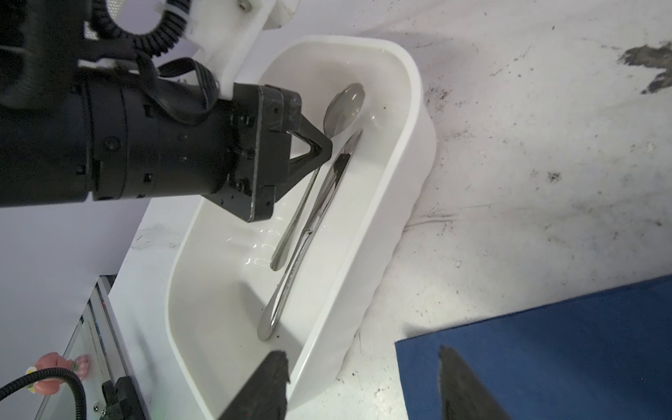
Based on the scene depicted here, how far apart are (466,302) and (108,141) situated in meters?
0.194

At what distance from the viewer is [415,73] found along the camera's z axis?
153 millimetres

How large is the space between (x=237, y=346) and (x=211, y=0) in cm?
22.9

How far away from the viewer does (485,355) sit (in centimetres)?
15.8

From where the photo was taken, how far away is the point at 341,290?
155mm

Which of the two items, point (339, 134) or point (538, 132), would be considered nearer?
point (538, 132)

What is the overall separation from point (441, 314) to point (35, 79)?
0.206 m

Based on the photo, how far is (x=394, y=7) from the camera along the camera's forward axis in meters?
0.262

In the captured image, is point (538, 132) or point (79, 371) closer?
point (538, 132)

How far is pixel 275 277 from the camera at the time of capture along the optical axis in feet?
0.905

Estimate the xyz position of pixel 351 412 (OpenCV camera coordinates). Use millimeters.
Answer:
(12, 128, 203)

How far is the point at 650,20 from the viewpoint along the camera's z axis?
14.4cm

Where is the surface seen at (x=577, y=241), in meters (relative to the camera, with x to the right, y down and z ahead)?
(0.129, 0.016, 0.145)

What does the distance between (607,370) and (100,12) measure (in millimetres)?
270

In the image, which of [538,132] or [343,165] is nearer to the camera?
[538,132]

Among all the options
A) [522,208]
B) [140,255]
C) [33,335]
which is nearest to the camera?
[522,208]

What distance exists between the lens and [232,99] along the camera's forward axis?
156mm

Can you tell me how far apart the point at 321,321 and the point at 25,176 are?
0.421 ft

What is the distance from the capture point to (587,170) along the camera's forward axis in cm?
14.8

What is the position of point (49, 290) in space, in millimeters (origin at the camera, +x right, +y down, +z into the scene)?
(-453, 119, 506)

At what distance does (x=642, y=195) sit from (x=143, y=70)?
24.4cm

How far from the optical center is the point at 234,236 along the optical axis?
0.943ft

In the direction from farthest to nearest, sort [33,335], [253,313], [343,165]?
[33,335], [253,313], [343,165]
